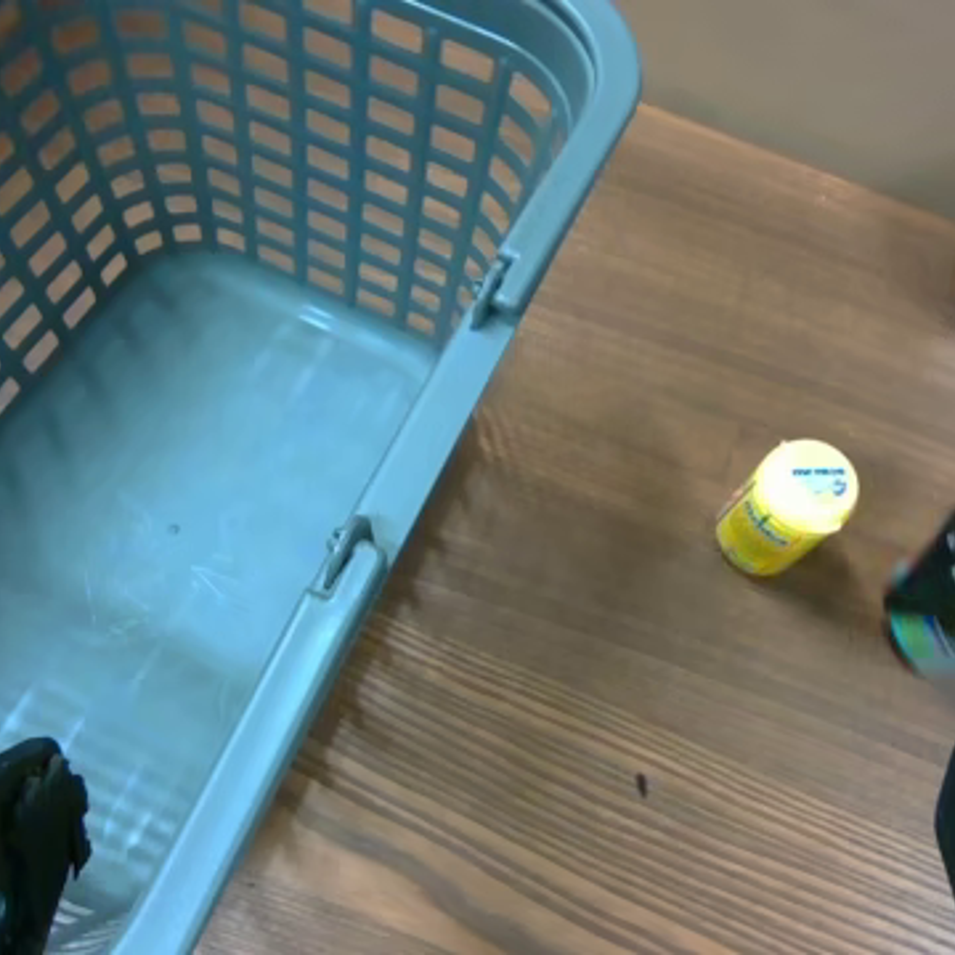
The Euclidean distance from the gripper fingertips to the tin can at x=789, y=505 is 417mm.
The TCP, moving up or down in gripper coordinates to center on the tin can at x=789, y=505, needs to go 153mm down.
